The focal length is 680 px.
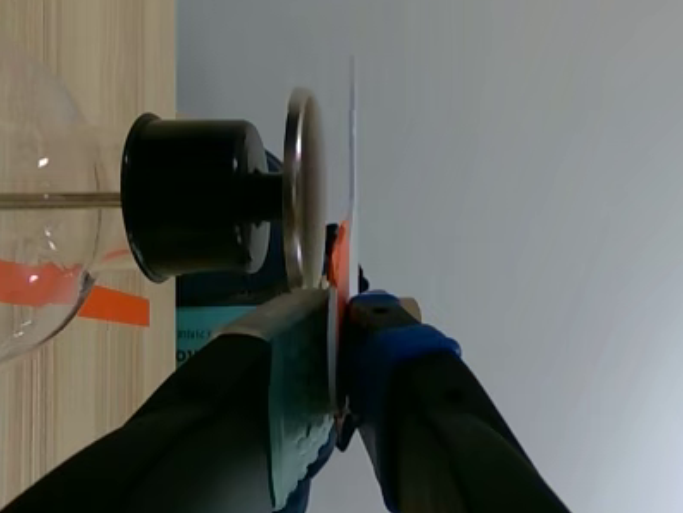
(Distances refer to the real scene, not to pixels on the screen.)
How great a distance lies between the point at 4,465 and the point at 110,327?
0.130m

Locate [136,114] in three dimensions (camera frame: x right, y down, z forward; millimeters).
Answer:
(-141, -98, 489)

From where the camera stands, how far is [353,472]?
148.9 centimetres

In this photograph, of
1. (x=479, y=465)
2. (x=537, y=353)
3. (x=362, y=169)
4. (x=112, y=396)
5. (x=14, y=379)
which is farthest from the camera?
(x=537, y=353)

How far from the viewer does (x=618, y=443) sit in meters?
1.377

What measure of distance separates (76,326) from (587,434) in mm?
1237

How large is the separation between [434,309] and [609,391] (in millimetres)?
417

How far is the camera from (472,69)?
3.097 feet

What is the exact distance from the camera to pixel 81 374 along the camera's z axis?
1.253 feet

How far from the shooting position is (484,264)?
1129mm

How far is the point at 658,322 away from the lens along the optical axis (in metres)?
1.174

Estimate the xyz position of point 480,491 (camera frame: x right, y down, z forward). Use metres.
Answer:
(0.015, 0.025, 0.069)

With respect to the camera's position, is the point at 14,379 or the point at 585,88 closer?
the point at 14,379

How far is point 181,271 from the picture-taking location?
0.535 ft

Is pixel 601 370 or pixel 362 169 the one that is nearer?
pixel 362 169

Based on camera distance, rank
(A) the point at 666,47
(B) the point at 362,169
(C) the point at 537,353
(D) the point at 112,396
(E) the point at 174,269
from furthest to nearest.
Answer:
1. (C) the point at 537,353
2. (B) the point at 362,169
3. (A) the point at 666,47
4. (D) the point at 112,396
5. (E) the point at 174,269

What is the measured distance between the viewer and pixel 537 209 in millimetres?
1060

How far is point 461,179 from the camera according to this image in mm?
1042

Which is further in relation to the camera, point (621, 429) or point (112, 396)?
point (621, 429)

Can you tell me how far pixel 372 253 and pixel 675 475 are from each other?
0.910 m

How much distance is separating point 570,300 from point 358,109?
506 mm

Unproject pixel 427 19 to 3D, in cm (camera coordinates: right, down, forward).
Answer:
(11.7, -31.6, 91.4)

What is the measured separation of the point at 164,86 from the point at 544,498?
1.760 feet
